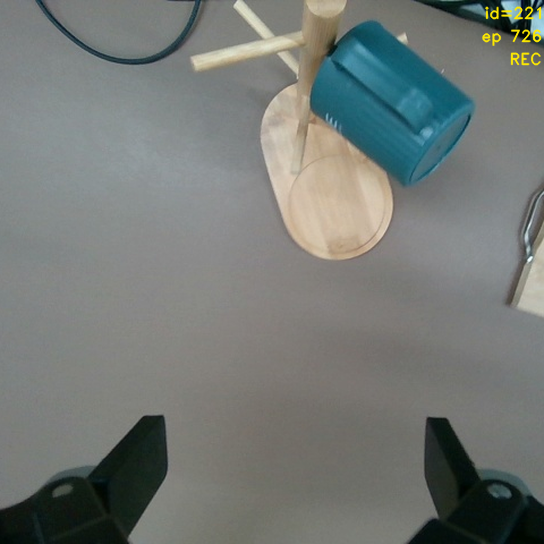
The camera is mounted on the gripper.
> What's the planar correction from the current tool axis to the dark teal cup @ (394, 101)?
5.4 cm right, then 16.1 cm up.
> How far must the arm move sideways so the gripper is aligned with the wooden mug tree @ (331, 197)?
2.0 cm right.
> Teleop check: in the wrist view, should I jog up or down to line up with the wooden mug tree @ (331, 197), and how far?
12.5 cm up.
